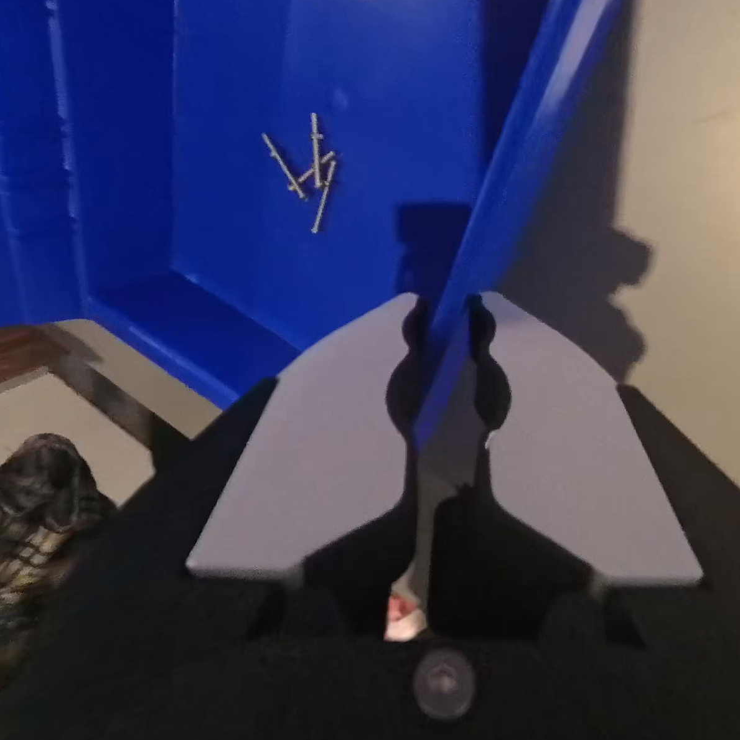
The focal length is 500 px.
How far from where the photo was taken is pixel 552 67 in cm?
8.1

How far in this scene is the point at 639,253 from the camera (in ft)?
0.55

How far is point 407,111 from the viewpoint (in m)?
0.19

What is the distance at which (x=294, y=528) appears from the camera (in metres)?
0.07

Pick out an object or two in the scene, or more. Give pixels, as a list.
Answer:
- blue bin (535, 139)

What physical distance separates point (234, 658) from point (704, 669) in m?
0.05

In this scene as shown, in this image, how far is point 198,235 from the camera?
28.8 centimetres

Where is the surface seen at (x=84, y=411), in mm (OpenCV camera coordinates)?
(-1103, 147, 2246)

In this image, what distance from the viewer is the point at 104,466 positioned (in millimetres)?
2034

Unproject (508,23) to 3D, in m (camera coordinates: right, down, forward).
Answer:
(0.048, -0.118, 0.155)

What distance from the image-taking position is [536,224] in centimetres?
18.3

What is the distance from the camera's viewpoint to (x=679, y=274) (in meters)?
0.16
